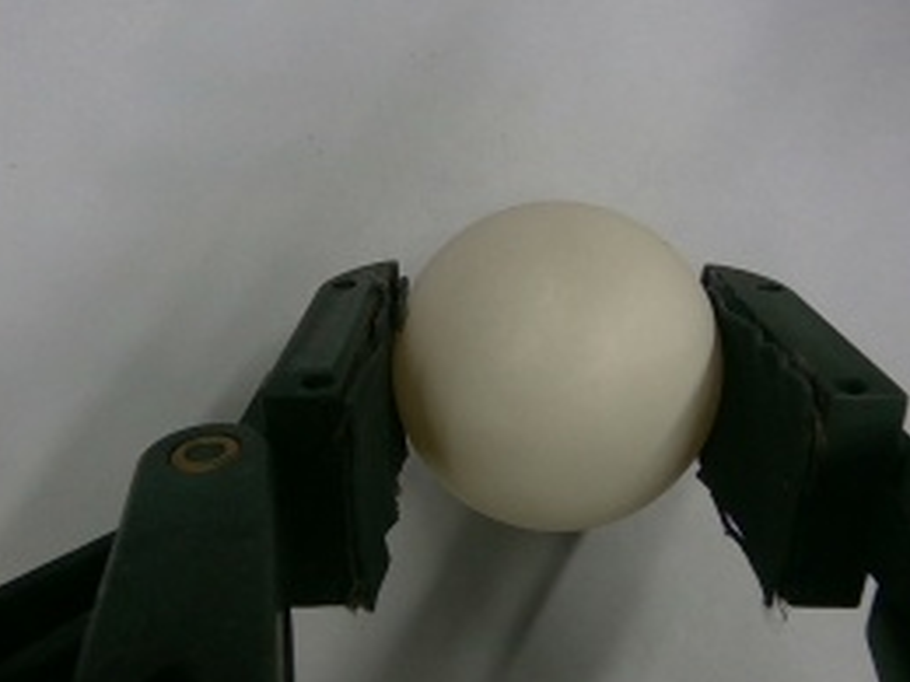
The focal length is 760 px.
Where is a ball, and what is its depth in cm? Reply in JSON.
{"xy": [558, 351], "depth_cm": 7.0}
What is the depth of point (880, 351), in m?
0.14
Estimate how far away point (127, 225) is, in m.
0.13
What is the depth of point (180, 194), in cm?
13.5
